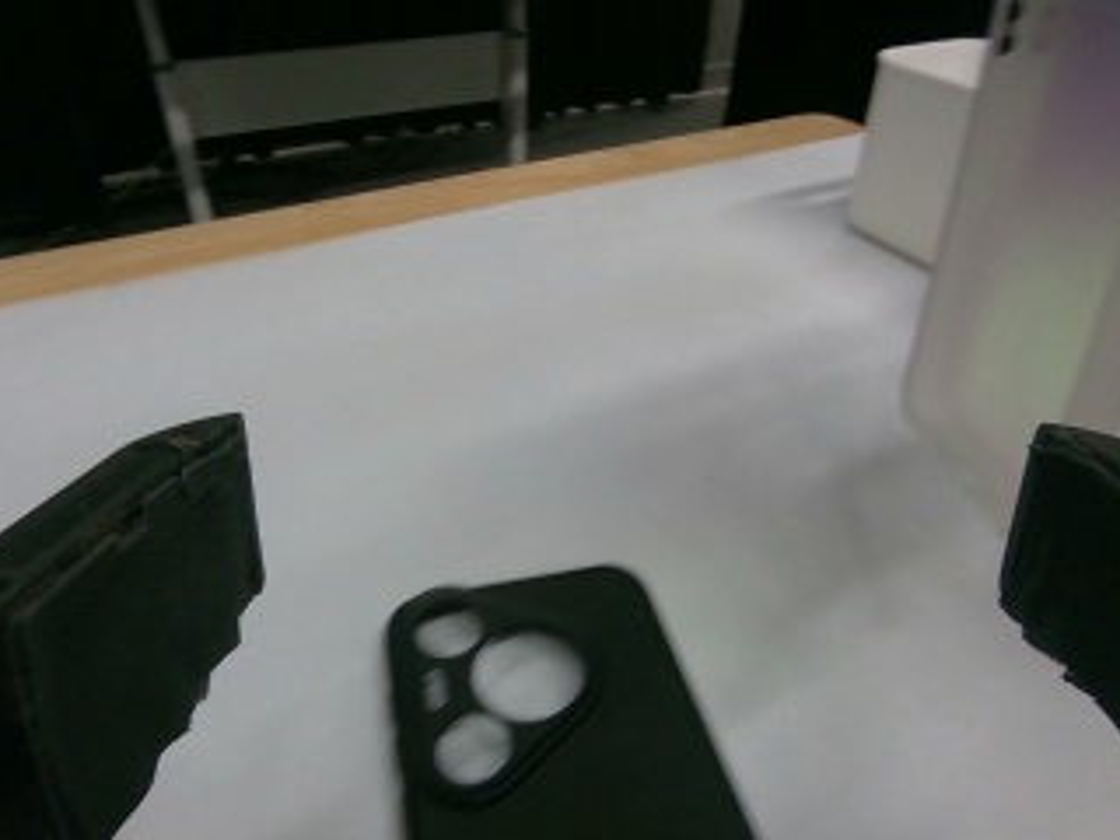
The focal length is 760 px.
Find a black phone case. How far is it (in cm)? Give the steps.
Pixel: (554, 736)
Endpoints: (393, 703), (694, 703)
Apparent size = 694 − 393 = 301 px
True size ≈ 7.7 cm
Distance = focal length × true size ÷ apparent size = 760 × 7.7 ÷ 301 = 19.4 cm
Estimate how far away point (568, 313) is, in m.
0.36
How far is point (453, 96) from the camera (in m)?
1.80
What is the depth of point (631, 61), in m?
2.49
